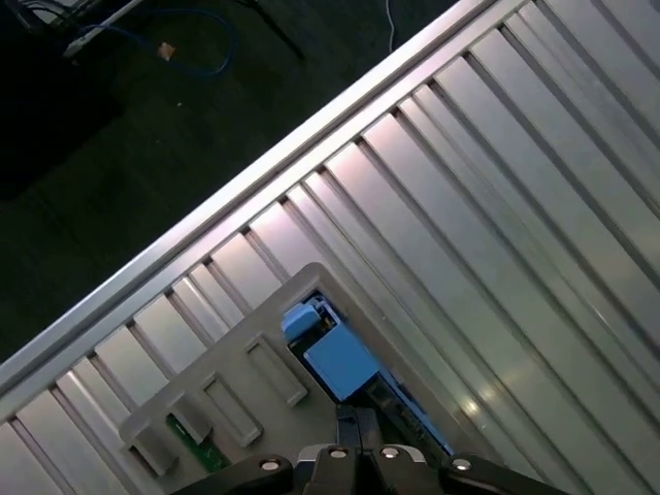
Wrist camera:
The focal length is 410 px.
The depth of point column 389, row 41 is 118.8 cm.
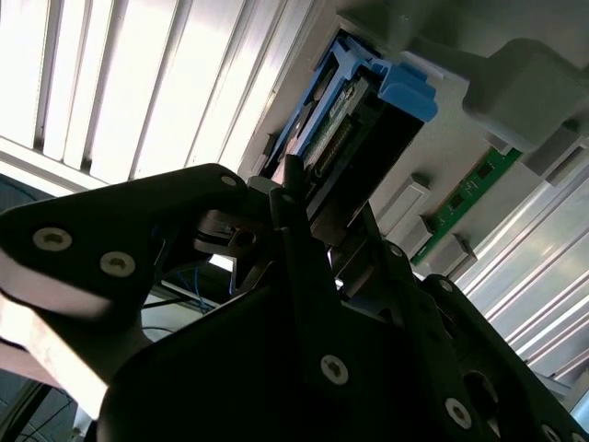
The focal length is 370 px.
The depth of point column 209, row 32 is 24.7 cm.
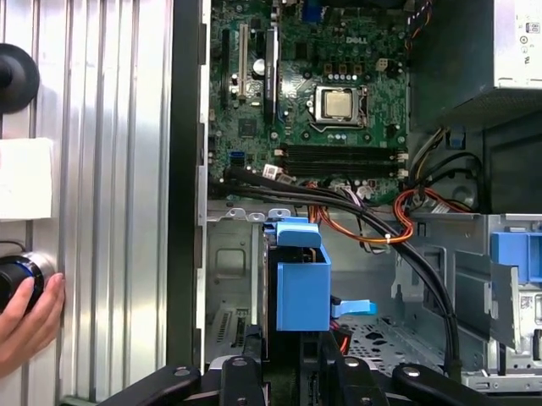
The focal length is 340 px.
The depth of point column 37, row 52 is 40.8 cm.
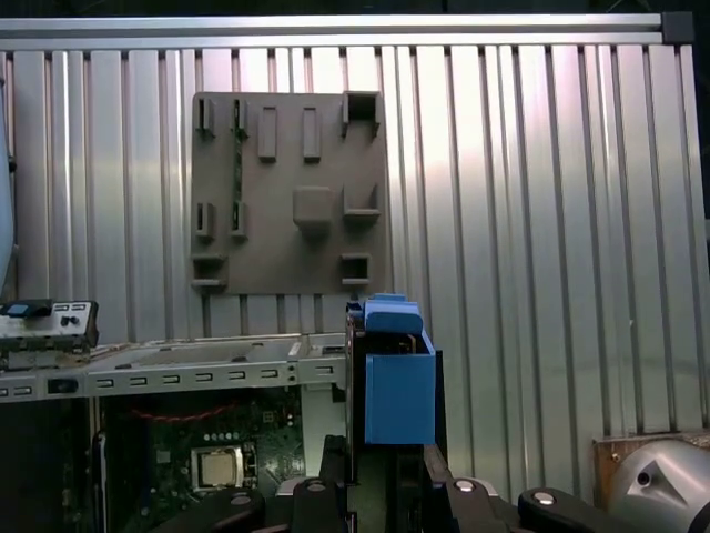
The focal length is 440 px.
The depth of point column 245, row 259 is 46.2 cm.
